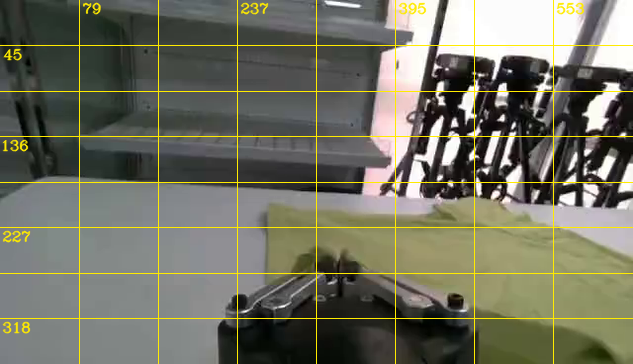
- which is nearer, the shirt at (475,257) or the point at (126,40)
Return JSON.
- {"value": "shirt at (475,257)"}
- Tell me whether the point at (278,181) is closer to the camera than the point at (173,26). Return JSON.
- {"value": false}
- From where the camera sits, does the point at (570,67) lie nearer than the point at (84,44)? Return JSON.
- {"value": false}
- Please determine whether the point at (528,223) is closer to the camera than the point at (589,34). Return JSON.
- {"value": true}
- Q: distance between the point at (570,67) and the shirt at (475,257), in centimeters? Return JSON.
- {"value_cm": 124.2}
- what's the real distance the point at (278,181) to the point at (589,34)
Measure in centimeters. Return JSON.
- {"value_cm": 161.8}
